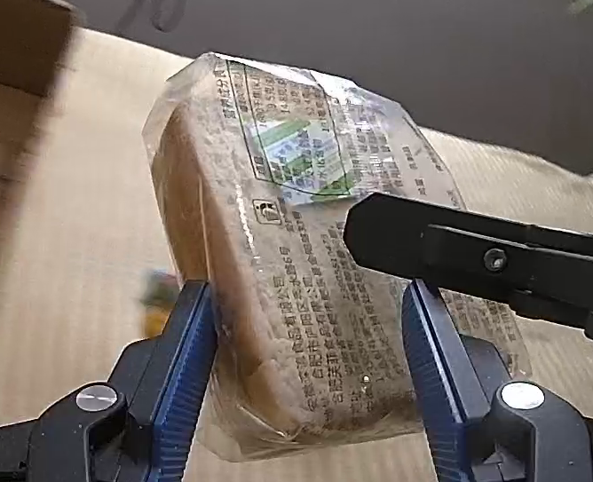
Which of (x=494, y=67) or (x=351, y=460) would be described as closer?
(x=351, y=460)

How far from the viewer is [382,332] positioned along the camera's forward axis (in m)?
0.13

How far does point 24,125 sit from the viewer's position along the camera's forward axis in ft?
0.89

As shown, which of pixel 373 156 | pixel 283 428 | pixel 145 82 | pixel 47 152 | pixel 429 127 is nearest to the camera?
pixel 283 428

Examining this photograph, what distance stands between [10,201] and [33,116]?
66 mm

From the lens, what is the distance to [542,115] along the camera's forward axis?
0.89 m

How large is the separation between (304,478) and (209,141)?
0.504ft

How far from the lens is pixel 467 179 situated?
0.46m

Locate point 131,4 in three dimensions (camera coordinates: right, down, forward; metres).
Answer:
(-0.223, -0.306, 0.653)

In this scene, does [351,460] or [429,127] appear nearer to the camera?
[351,460]

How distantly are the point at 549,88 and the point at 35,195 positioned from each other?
860 millimetres

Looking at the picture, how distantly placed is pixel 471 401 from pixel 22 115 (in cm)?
28.2

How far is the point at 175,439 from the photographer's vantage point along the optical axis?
8.4 centimetres

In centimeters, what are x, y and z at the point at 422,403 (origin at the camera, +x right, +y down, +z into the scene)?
(2.3, 3.1, 9.6)

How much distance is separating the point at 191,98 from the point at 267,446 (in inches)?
3.55

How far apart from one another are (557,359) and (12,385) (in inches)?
12.95

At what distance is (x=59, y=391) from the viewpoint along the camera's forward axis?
0.20 metres

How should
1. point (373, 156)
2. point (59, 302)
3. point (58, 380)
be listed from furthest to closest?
1. point (59, 302)
2. point (58, 380)
3. point (373, 156)

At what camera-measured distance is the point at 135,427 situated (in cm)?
7.8

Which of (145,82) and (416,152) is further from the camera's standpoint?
(145,82)

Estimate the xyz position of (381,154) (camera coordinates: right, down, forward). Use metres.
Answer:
(0.026, -0.026, 0.163)

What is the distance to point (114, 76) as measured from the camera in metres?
0.34

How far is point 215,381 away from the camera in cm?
12.2
